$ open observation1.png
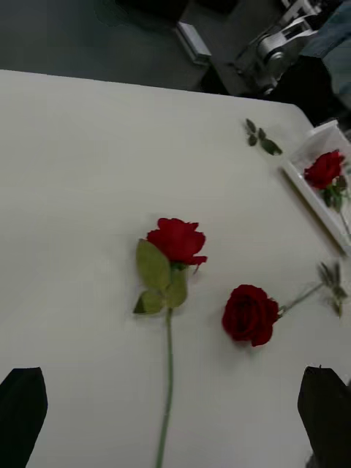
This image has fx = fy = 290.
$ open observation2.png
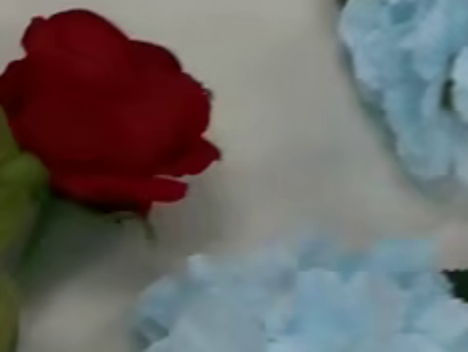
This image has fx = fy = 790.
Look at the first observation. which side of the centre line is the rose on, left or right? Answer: Right
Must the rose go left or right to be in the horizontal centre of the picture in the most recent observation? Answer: Right
